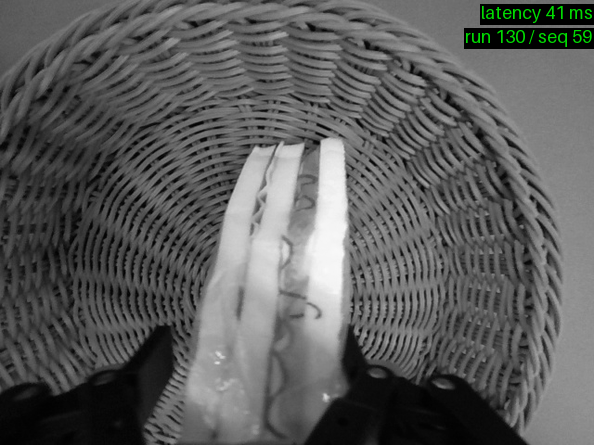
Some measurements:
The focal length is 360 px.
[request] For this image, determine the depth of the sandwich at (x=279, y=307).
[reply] 13.3 centimeters.
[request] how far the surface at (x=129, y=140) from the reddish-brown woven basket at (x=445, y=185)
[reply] 16.4 centimeters.
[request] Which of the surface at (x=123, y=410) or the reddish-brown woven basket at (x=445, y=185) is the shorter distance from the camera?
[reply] The surface at (x=123, y=410).
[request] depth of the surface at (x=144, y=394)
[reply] 11.2 centimeters.
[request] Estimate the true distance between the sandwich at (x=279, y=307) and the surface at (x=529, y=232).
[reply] 11.7 centimeters.
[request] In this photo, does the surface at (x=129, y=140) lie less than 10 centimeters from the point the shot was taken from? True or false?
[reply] False.
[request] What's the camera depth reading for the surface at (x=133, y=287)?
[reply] 20.7 centimeters.
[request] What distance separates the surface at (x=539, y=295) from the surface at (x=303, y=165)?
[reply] 12.5 centimeters.
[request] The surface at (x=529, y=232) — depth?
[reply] 16.0 centimeters.
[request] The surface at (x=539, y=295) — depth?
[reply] 16.6 centimeters.
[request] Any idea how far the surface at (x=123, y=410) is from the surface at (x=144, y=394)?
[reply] 2.5 centimeters.
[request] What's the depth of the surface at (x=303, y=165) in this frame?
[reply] 16.4 centimeters.
